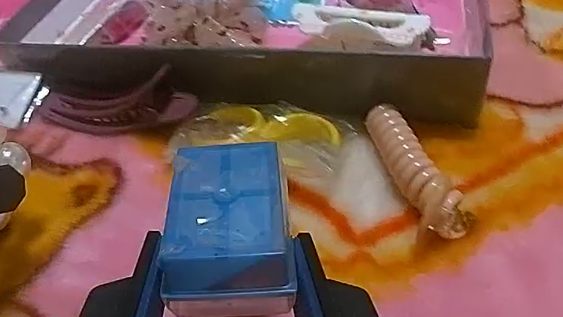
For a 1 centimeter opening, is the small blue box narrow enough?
no

